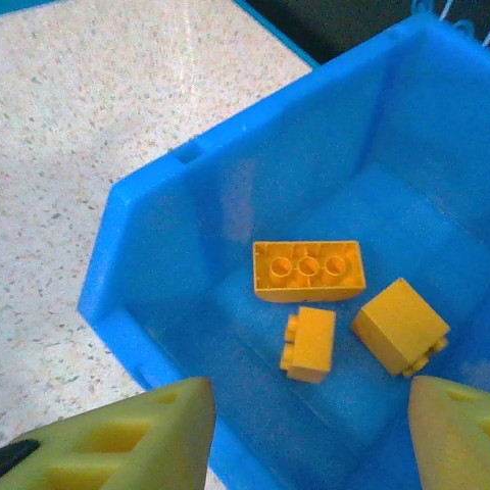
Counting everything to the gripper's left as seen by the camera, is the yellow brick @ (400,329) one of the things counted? no
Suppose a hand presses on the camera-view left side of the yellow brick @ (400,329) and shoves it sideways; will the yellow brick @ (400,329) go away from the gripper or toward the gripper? away from the gripper
